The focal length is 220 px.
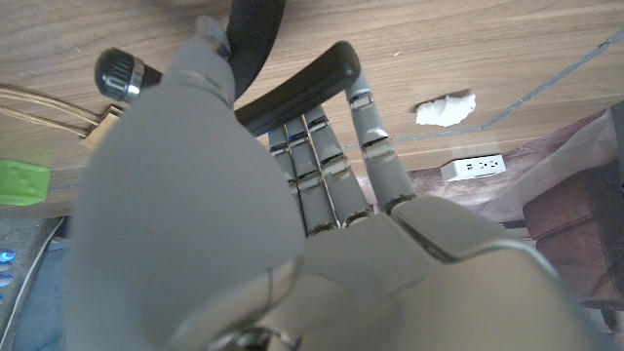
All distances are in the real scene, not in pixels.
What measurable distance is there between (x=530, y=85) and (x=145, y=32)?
46.1cm

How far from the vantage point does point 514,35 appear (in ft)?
0.712

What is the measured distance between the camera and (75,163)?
0.367 metres

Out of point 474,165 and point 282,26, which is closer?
point 282,26

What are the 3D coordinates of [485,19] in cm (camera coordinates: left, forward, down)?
(-16.0, 19.5, -13.4)

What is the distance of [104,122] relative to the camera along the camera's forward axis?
248 mm

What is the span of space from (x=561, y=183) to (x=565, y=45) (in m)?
0.548

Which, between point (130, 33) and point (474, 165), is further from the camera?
point (474, 165)

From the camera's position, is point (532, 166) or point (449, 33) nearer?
point (449, 33)

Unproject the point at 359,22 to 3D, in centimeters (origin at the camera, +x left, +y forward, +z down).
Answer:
(-4.4, 18.5, -12.4)

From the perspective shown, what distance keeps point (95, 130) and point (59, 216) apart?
0.756 m

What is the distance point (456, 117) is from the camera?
0.999 ft

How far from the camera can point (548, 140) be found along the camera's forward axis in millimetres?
598

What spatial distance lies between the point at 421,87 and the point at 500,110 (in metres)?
0.198

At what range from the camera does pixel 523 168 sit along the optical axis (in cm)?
63.9

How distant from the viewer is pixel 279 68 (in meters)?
0.222

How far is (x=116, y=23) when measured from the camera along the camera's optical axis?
0.163 m

